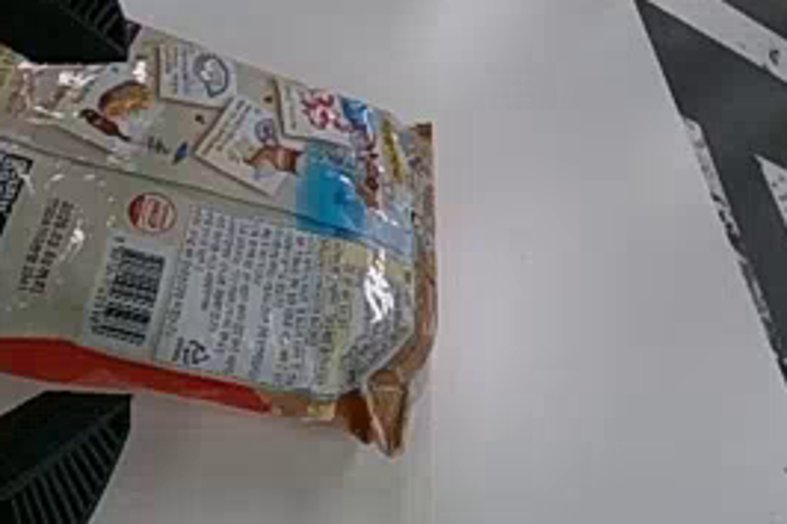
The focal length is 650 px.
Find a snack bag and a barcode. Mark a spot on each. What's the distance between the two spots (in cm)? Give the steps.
Snack bag: pixel (143, 220), depth: about 21.2 cm
Barcode: pixel (125, 297), depth: about 19.5 cm
Gap across the image: about 2.4 cm
Depth gap = 21.2 - 19.5 = 1.7 cm
Straight-line distance = sqrt(gap across the image^2 + depth gap^2) = sqrt(2.4^2 + 1.7^2) = 2.9 cm
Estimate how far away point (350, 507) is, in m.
0.242
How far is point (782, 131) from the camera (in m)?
2.912
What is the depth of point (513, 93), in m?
0.469
